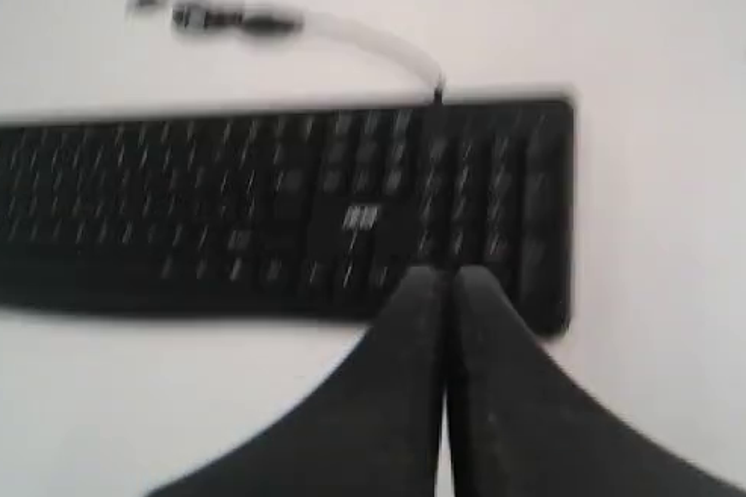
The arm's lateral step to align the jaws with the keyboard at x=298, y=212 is 78 mm to the left.
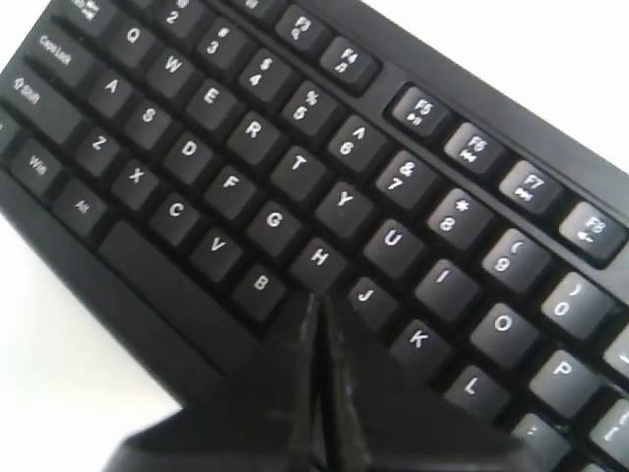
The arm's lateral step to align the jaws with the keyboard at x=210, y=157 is 35 mm to the left.
